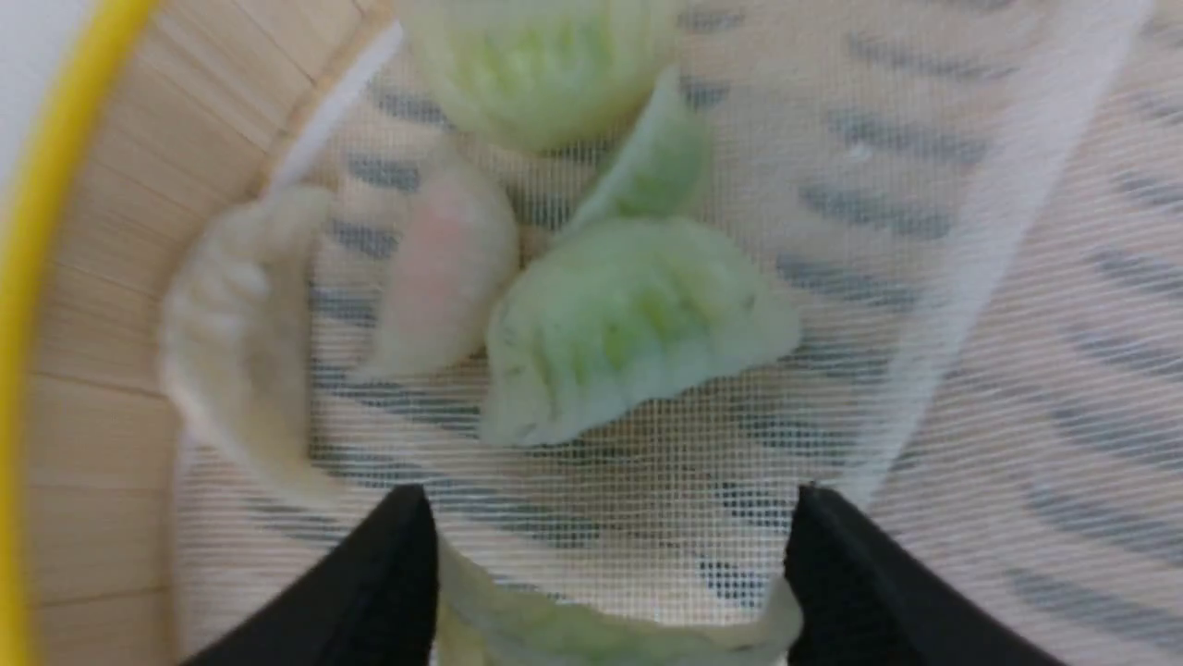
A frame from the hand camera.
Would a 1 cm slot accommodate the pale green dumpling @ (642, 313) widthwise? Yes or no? No
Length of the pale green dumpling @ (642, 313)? Best guess, 4.9 cm.
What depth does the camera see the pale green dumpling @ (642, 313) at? It's 13.6 cm away.
